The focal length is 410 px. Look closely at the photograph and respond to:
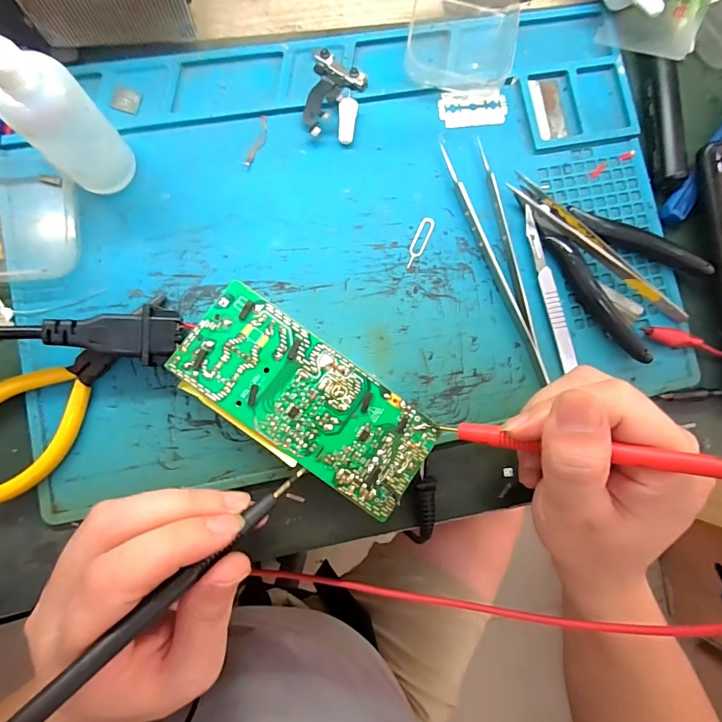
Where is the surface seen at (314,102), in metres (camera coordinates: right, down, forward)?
(-0.027, -0.151, 0.238)

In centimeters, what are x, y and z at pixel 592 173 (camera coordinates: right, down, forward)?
(14.5, -11.7, 25.4)

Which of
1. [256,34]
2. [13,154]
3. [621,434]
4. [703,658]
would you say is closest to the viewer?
[621,434]

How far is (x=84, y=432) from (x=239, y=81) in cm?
21.8

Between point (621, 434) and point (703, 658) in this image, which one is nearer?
point (621, 434)

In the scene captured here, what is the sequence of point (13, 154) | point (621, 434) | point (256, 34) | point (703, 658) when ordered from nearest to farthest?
point (621, 434) → point (13, 154) → point (256, 34) → point (703, 658)

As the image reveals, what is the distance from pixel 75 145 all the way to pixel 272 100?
108mm

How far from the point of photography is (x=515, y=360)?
0.241m

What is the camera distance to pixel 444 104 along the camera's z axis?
0.820ft

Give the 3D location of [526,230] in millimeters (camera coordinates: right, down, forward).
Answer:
(99, -78, 244)

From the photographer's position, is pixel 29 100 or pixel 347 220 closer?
pixel 29 100

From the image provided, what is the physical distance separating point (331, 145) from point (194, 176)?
0.267 feet

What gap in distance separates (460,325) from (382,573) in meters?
0.390

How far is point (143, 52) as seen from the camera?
0.783ft

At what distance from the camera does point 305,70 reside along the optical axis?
24.2 centimetres

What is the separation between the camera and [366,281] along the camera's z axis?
23.8 centimetres

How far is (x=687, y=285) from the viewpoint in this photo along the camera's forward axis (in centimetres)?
25.3

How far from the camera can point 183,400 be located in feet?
0.738

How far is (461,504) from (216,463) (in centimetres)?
14.0

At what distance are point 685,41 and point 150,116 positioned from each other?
321 millimetres

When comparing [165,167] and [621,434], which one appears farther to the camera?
[165,167]

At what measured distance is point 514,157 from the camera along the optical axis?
251mm

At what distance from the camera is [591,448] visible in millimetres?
153
